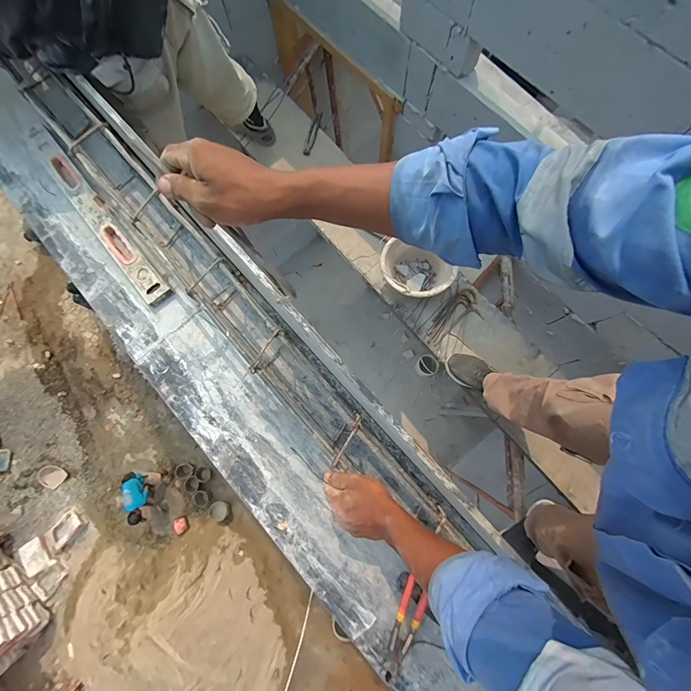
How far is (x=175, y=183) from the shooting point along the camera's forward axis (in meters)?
0.342

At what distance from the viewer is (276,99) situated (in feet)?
4.658

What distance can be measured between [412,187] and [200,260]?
2.099ft

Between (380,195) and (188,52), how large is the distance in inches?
36.94

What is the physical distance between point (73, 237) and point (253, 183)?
0.741 metres

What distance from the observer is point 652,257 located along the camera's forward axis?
20.7cm

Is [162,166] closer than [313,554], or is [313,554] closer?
[162,166]

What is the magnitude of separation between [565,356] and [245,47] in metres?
1.998

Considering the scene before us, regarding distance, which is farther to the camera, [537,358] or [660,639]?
[537,358]

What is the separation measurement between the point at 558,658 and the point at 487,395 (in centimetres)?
84.4

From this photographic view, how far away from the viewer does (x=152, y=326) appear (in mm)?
752

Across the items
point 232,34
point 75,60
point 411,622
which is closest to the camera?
point 411,622

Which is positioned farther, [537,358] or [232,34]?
[232,34]

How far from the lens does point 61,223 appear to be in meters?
0.804

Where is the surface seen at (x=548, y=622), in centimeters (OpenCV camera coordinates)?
(18.0, 24.5, 29.7)

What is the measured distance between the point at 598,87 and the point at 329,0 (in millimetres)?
975

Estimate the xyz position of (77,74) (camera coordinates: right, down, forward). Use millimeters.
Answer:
(-554, -561, 695)

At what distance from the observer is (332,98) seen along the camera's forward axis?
6.334 feet

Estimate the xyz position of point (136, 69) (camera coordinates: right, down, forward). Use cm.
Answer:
(-44.3, -58.6, 71.2)

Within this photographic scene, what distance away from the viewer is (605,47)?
2.367 ft

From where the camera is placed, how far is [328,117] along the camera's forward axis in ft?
6.522

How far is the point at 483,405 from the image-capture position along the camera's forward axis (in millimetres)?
1171

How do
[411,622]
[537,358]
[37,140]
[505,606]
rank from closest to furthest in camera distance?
[505,606]
[411,622]
[37,140]
[537,358]
